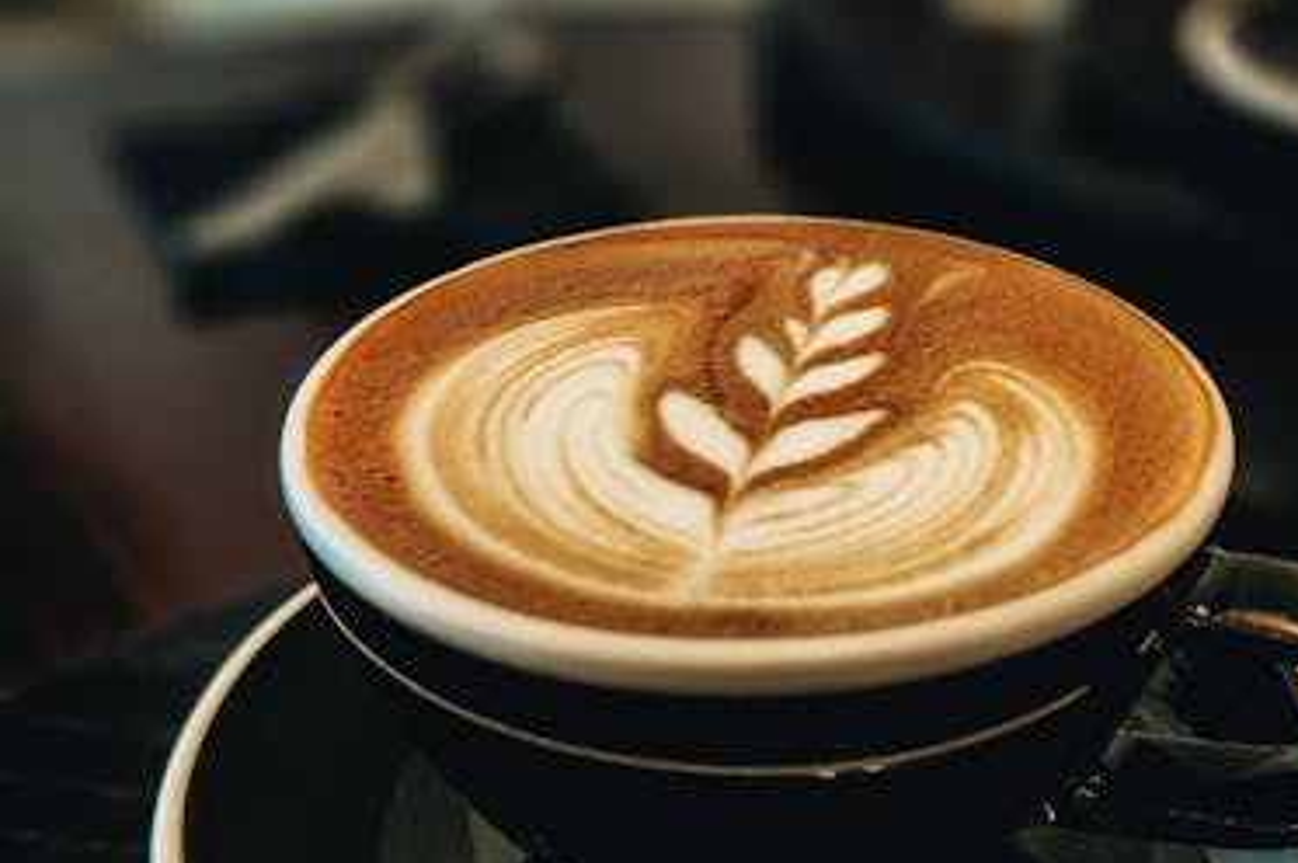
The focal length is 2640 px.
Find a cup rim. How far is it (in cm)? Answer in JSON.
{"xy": [746, 655], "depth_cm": 28.6}
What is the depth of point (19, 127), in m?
0.682
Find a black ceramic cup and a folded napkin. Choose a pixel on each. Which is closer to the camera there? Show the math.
Black ceramic cup: pixel (868, 701), depth ≈ 29.1 cm
Folded napkin: pixel (370, 172), depth ≈ 59.2 cm
Depths: 29.1 < 59.2
Closer: black ceramic cup
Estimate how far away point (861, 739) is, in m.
0.295
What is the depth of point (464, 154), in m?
0.624
